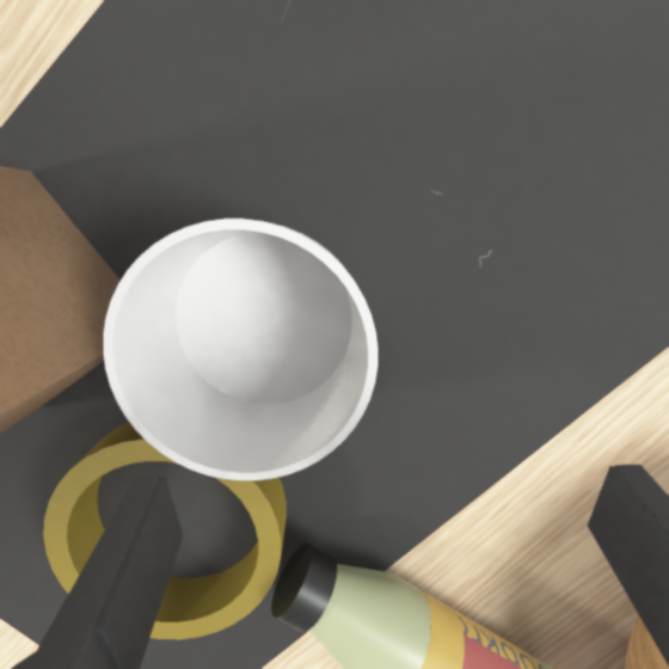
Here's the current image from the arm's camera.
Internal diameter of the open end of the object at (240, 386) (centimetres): 7.2
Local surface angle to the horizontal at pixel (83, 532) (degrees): 90
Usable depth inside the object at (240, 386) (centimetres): 4.8
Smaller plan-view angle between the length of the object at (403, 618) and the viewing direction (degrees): 51
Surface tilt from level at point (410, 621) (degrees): 60
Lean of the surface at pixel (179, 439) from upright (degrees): 1
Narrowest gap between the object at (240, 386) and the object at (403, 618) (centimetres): 5.9
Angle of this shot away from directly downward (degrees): 14
